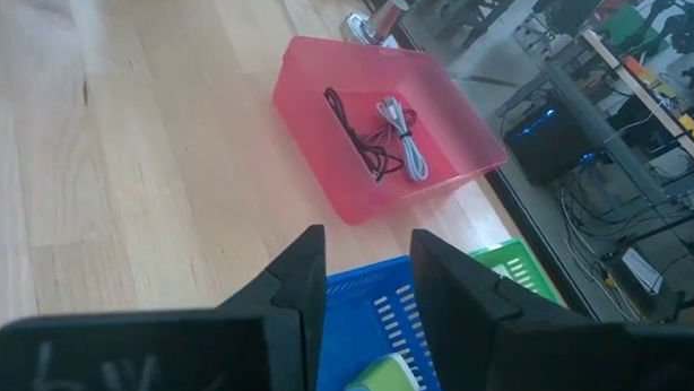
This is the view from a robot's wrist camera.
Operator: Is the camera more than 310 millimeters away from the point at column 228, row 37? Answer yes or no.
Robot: yes
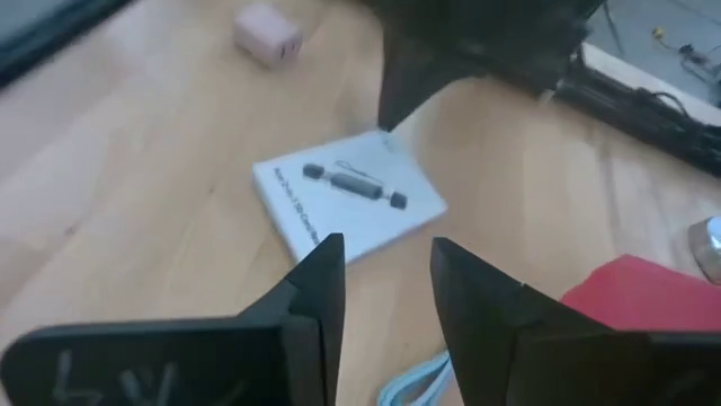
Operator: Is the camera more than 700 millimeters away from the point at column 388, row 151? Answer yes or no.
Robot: no
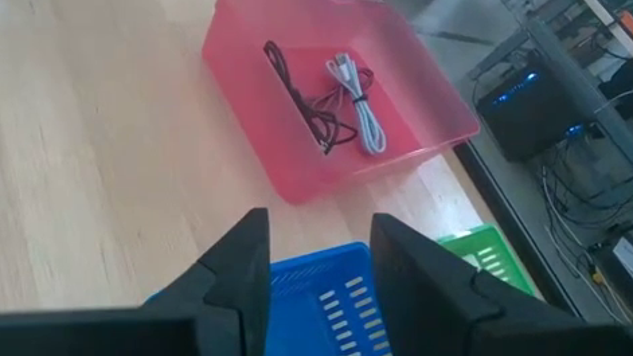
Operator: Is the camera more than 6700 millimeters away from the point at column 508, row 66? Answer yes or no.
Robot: no
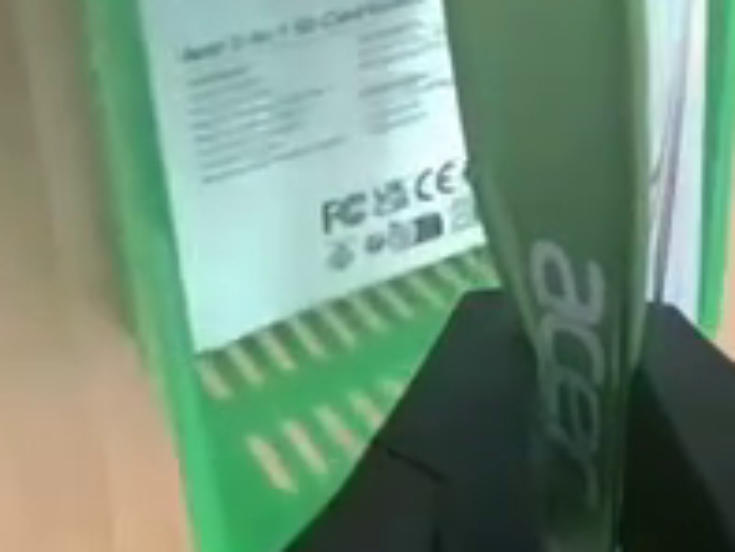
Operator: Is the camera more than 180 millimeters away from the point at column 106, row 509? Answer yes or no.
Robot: yes
